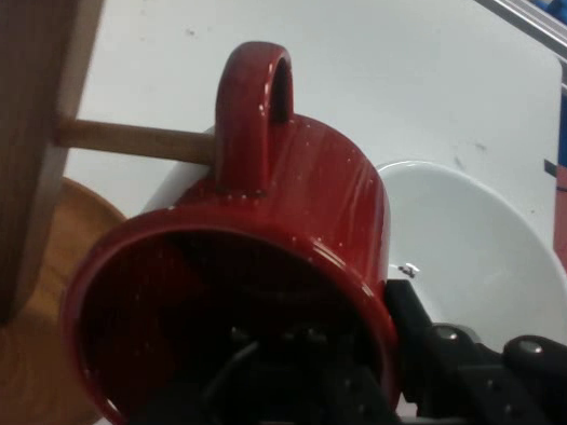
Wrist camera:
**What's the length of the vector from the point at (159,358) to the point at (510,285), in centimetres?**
29.1 cm

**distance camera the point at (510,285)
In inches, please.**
16.5 in

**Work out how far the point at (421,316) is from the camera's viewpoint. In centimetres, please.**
14.8 cm

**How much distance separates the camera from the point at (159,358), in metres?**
0.189 m

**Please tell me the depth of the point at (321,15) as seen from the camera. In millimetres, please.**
607 mm

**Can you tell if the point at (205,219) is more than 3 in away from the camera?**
yes

